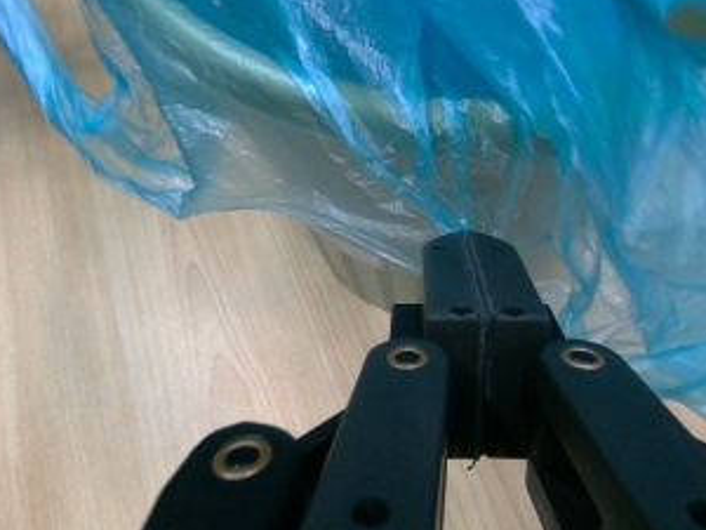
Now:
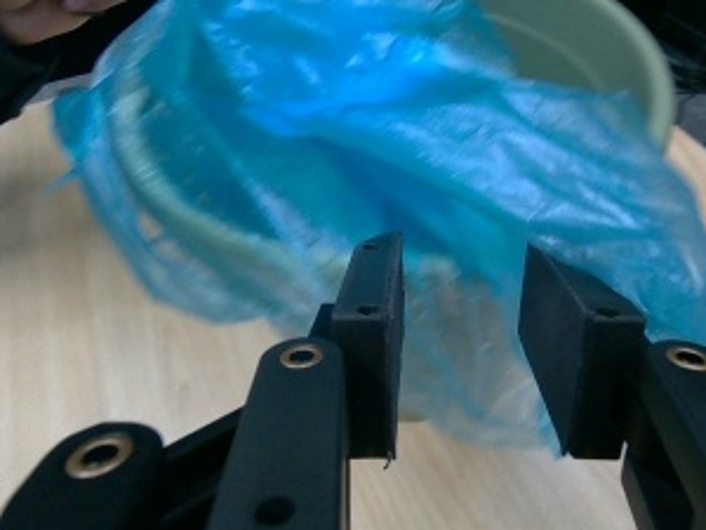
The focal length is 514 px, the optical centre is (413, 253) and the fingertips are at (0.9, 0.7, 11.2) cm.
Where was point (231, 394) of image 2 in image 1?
[245, 279]
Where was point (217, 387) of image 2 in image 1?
[229, 270]
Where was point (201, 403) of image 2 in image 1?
[210, 288]
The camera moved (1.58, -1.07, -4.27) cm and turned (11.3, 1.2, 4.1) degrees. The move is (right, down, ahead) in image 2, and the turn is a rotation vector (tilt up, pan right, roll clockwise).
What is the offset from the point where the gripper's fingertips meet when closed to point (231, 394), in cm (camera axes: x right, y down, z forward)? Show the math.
Match in image 1: (245, 279)
Lens distortion: small
With the camera's turn undone = (245, 279) rotated by (-11.3, -1.2, -4.1) degrees = (233, 397)
Parallax in y = 397 - 394 = 3 px, too small to triangulate
Depth by eye: about 32.7 cm
Right of the camera = (x - centre x) * depth / focal length = (231 - 413) * 32.7 / 514 = -11.6 cm
Down from the camera = (y - centre y) * depth / focal length = (394 - 253) * 32.7 / 514 = 9.0 cm
Offset = (right, down, depth) - fingertips = (-11.6, 9.0, 32.7) - (0.9, 0.7, 11.2) = (-12.5, 8.3, 21.5) cm
Is that point where the fingertips would close? no
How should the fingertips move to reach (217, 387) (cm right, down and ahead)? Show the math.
Match in image 1: (229, 270)
Lens distortion: small
With the camera's turn undone = (229, 270) rotated by (-11.3, -1.2, -4.1) degrees = (217, 388)
Parallax in y = 388 - 387 = 1 px, too small to triangulate
Depth by eye: about 33.0 cm
Right of the camera = (x - centre x) * depth / focal length = (217 - 413) * 33.0 / 514 = -12.6 cm
Down from the camera = (y - centre y) * depth / focal length = (387 - 253) * 33.0 / 514 = 8.6 cm
Offset = (right, down, depth) - fingertips = (-12.6, 8.6, 33.0) - (0.9, 0.7, 11.2) = (-13.5, 7.9, 21.8) cm
Is that point where the fingertips would close? no
